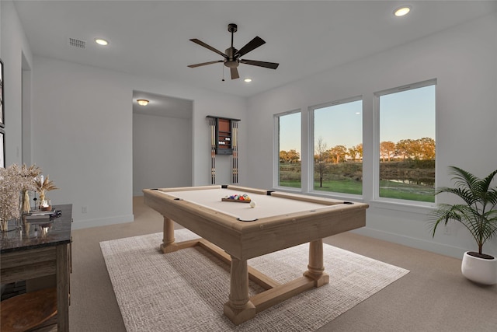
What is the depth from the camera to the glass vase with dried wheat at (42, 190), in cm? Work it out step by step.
Edge pixels: (42, 174), (47, 207)
Physical size across the view ≈ 26.9 cm
Apparent size = √((47 − 42)² + (207 − 174)²) = 33 px
Focal length ≈ 250 px
Depth = focal length × physical size ÷ apparent size = 250 × 26.9 ÷ 33 = 203.8 cm
